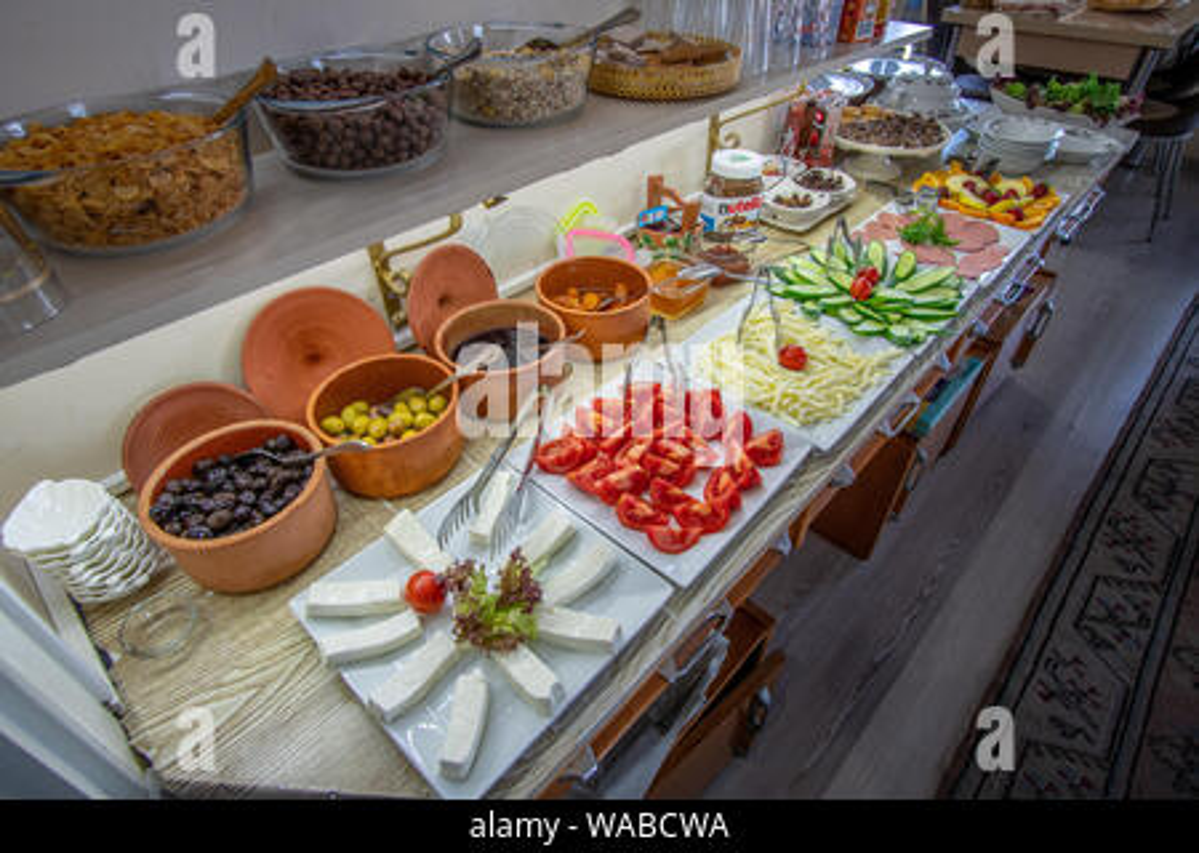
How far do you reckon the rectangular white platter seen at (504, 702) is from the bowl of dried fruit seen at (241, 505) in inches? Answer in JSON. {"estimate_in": 13}
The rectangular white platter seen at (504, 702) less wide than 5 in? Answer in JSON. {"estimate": false}
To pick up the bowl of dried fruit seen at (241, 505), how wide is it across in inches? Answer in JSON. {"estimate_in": 8}
